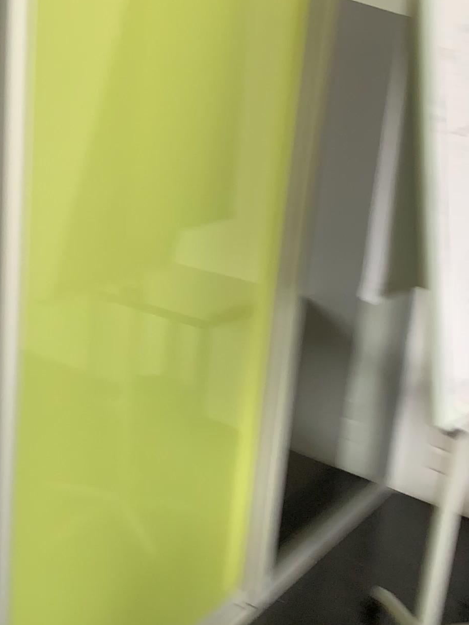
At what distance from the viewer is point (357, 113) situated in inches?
124

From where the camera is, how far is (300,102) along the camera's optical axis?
2095 millimetres

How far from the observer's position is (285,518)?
3.10m

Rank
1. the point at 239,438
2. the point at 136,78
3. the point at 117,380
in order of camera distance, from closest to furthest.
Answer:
1. the point at 136,78
2. the point at 117,380
3. the point at 239,438

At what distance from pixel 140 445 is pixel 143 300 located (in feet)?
1.21

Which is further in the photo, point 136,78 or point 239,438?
point 239,438

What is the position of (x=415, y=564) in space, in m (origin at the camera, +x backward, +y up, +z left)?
(-2.96, -0.90, -0.64)

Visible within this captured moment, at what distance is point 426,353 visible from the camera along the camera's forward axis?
3202 millimetres

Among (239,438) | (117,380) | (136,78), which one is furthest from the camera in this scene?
(239,438)

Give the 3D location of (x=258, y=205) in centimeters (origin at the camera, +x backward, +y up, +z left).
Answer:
(-207, 27, -6)

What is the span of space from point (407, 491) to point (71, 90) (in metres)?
2.48

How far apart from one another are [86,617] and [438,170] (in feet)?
4.29

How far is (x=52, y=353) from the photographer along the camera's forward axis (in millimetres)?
1591

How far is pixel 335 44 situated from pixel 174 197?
4.77 ft

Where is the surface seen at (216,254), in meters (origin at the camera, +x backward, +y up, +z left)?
(-1.96, 0.14, 0.04)

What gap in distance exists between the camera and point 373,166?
3134mm

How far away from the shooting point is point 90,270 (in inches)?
63.0

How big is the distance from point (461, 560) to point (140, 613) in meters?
1.36

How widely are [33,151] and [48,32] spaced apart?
206 mm

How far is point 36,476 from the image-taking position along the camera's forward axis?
5.40ft

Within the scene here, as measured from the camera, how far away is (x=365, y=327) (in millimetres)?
3381

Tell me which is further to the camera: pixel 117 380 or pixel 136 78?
pixel 117 380
